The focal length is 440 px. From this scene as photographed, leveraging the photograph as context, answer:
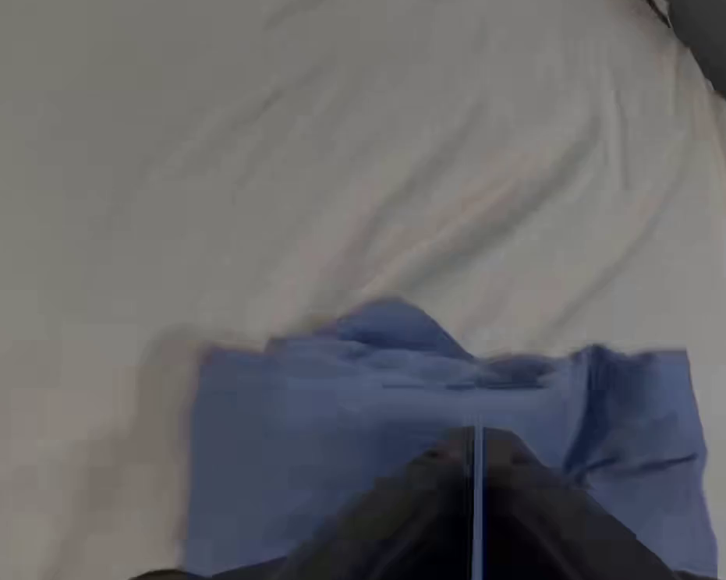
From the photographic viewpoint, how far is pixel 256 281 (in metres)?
0.196

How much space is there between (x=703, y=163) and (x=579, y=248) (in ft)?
1.175

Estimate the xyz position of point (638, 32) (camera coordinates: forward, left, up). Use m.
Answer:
(0.593, -0.473, 0.468)

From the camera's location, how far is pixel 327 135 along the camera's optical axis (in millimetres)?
245

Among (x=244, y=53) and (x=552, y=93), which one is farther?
(x=552, y=93)

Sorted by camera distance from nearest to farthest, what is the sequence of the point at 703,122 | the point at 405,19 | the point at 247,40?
the point at 247,40
the point at 405,19
the point at 703,122

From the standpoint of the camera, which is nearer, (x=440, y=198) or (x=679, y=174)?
(x=440, y=198)

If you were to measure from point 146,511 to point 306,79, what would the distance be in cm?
24.3

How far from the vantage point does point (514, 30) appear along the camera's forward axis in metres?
0.392

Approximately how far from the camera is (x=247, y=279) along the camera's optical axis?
0.195 metres

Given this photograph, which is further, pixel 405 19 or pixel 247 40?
pixel 405 19

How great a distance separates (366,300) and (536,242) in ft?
0.407

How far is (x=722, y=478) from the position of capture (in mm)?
230

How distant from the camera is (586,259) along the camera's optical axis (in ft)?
0.892

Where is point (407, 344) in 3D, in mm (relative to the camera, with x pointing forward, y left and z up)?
(197, -19, -25)

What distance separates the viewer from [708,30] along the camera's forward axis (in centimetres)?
74.6

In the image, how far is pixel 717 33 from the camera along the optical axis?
2.364 feet

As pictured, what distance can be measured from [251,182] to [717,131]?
729 mm

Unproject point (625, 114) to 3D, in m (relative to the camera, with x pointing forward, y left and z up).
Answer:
(0.400, -0.283, 0.195)

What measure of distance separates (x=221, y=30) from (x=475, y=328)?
24.3 centimetres

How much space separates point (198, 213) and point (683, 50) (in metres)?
1.044

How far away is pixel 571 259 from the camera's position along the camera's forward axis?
0.267m

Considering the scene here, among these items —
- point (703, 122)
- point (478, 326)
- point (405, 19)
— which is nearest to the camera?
point (478, 326)
